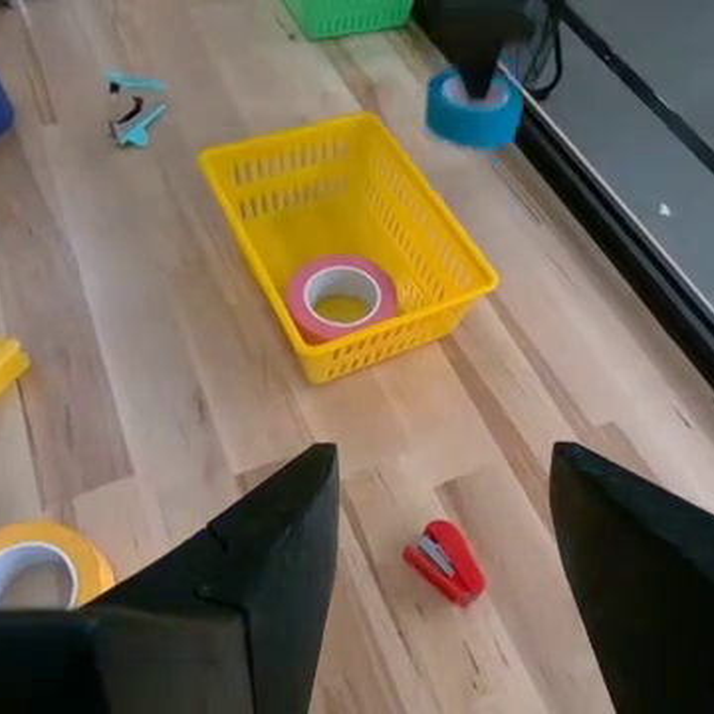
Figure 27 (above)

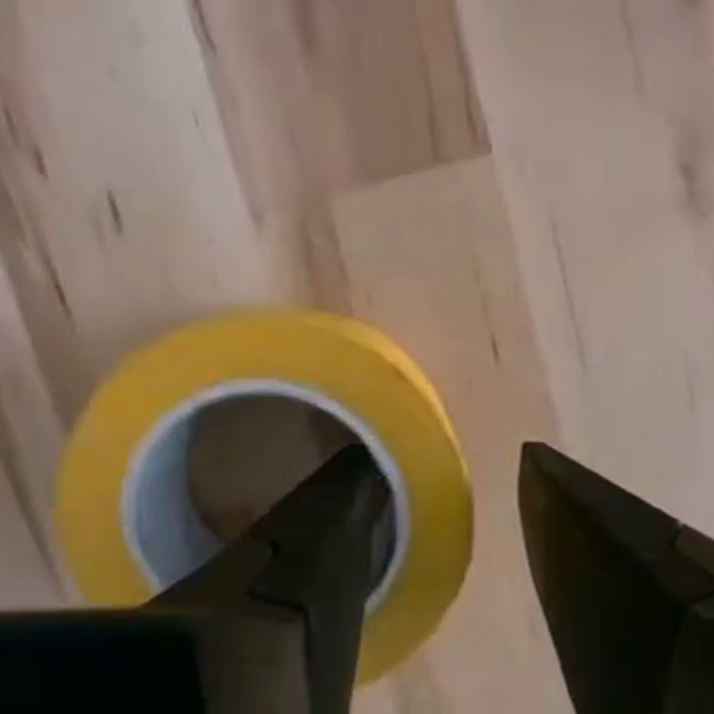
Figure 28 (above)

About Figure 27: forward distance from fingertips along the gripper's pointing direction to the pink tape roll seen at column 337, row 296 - 27.1 centimeters
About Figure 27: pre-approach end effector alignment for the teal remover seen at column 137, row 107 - 19.0 centimeters to the left, then 6.2 centimeters up
